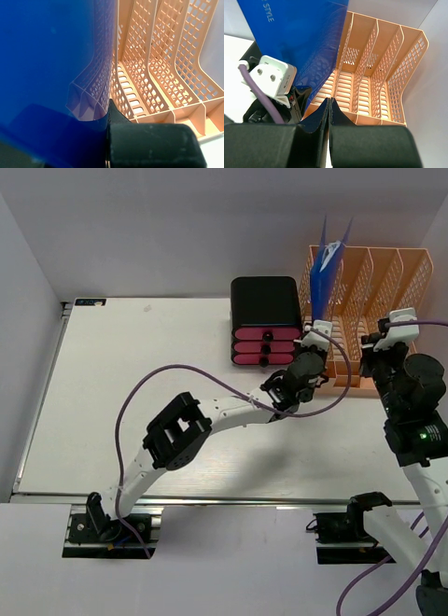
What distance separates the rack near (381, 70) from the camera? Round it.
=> 53 cm
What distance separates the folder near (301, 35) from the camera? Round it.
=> 21 cm
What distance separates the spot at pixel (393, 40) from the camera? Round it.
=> 48 cm
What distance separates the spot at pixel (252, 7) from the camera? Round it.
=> 14 cm
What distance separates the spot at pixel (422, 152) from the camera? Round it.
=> 41 cm
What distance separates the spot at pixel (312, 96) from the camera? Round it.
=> 35 cm
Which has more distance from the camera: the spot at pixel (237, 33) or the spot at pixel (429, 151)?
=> the spot at pixel (237, 33)
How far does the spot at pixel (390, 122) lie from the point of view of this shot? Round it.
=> 44 cm
